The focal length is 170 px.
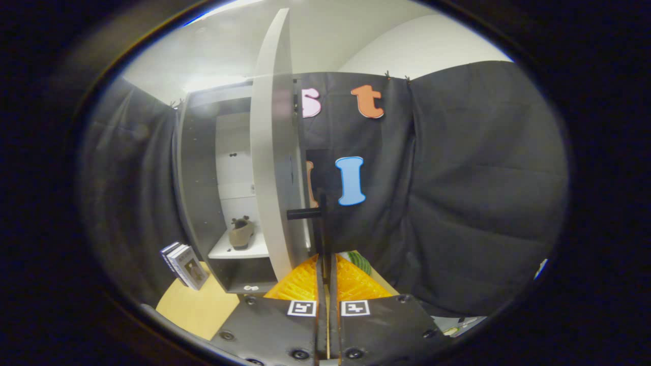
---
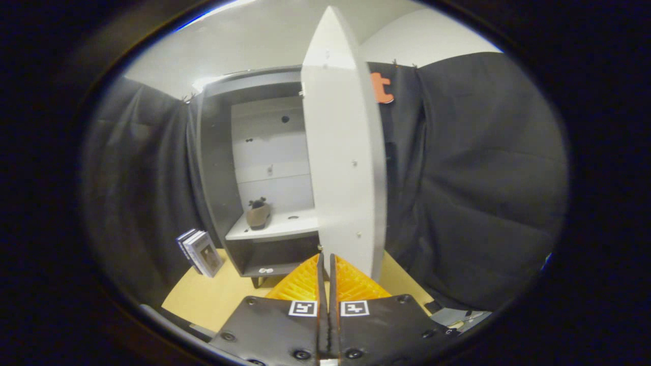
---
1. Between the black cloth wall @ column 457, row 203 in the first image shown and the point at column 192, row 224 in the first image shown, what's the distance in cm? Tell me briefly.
approx 44.8cm
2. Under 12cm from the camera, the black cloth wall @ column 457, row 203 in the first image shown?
No.
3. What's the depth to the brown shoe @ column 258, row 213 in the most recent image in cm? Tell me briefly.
It's roughly 21.7cm from the lens.
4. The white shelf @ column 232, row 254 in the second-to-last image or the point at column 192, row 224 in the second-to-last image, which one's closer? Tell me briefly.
Closer: the point at column 192, row 224 in the second-to-last image
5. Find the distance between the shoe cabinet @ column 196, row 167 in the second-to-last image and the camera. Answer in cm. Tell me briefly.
16.7cm from the camera.
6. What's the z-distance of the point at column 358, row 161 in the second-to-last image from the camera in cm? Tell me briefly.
The point at column 358, row 161 in the second-to-last image sits about 36.6cm away.
